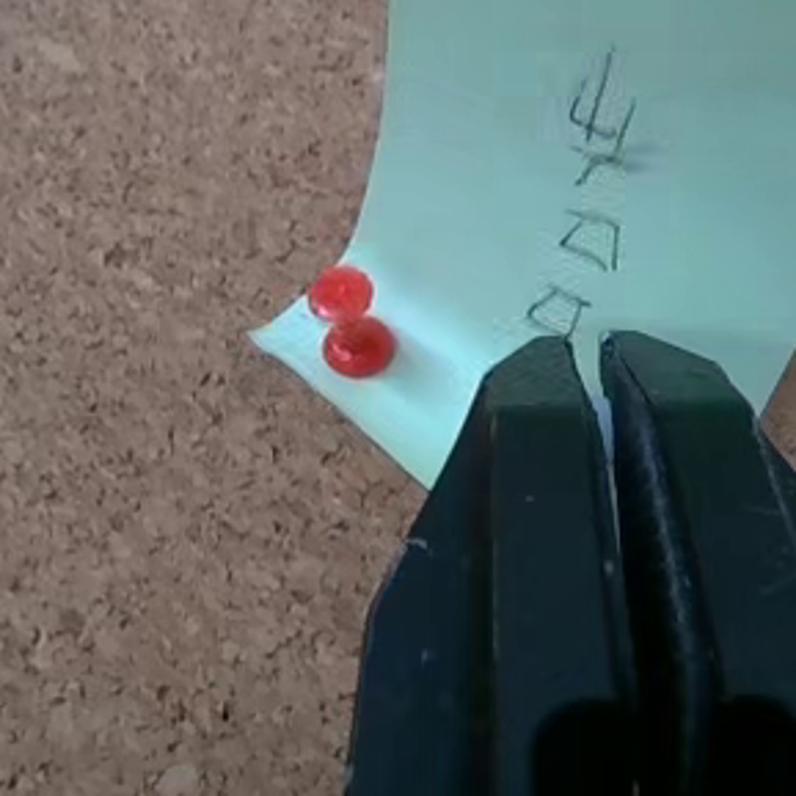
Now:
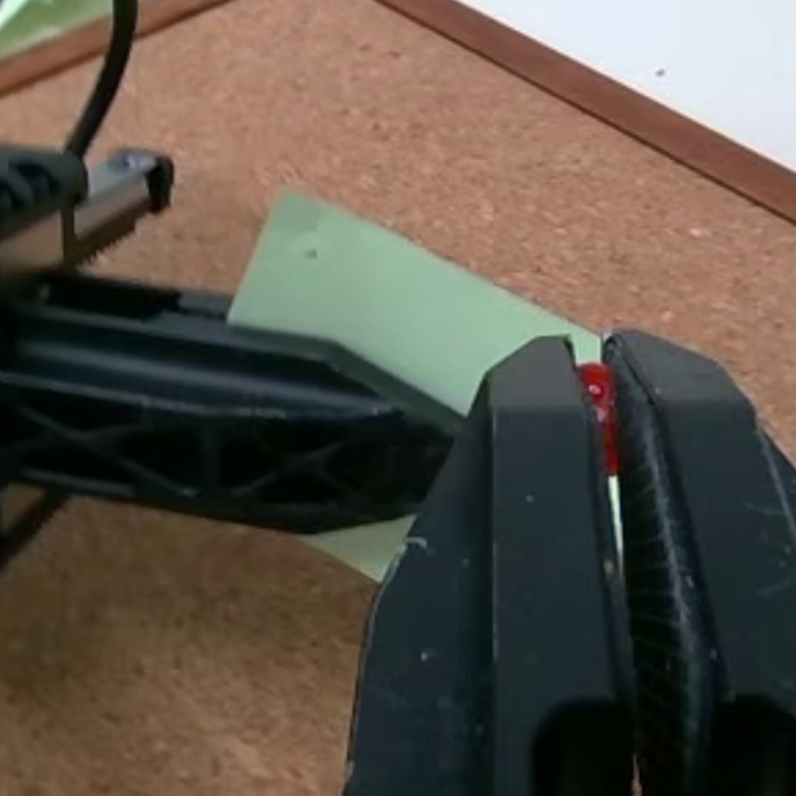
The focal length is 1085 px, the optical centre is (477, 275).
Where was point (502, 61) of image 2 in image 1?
out of view
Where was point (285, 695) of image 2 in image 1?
out of view
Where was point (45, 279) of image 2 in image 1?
out of view
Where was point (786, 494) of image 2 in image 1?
on the gripper
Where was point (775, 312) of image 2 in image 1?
out of view
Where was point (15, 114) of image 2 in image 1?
out of view
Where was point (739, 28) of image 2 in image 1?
out of view
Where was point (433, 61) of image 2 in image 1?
out of view
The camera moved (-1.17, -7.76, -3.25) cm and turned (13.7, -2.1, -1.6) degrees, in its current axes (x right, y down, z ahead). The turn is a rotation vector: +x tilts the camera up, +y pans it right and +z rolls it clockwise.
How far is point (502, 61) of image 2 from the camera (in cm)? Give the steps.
Same point in image 1: out of view, so can't triangulate
Estimated depth ≈ 34.7 cm
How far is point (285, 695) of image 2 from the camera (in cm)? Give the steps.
Same point in image 1: out of view, so can't triangulate
Estimated depth ≈ 19.1 cm
